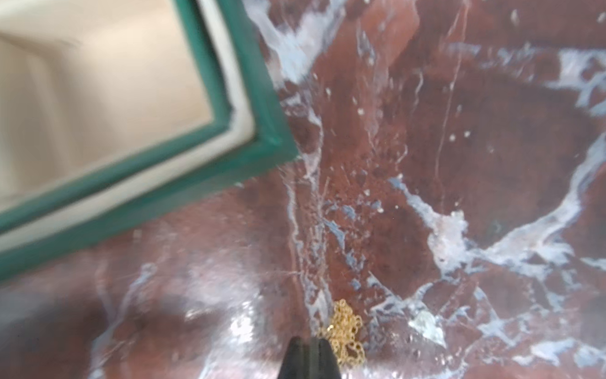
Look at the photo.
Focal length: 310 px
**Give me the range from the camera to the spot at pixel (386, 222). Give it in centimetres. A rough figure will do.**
12

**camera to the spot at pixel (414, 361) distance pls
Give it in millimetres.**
127

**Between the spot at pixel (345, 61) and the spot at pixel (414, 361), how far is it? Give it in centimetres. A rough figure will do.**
12

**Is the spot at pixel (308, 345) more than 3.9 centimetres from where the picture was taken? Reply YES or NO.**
YES

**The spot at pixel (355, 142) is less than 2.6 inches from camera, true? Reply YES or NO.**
NO

